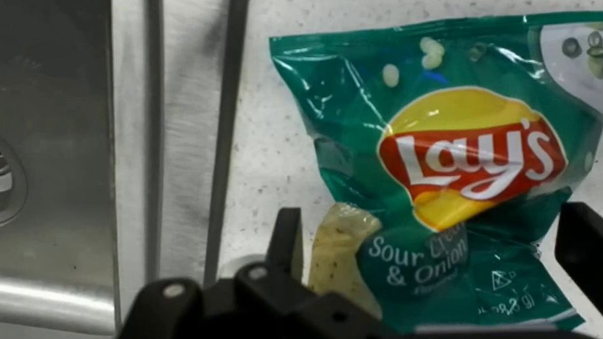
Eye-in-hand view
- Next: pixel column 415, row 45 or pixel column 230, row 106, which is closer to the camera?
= pixel column 415, row 45
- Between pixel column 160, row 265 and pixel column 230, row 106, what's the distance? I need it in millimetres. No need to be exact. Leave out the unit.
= 98
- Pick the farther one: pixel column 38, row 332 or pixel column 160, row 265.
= pixel column 38, row 332
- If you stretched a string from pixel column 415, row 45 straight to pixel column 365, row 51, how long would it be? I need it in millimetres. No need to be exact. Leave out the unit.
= 18
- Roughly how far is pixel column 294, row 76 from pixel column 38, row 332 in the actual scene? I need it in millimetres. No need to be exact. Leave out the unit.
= 381
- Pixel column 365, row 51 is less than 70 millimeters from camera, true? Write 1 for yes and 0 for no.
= 0
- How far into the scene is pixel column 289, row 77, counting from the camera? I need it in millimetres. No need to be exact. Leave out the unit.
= 164
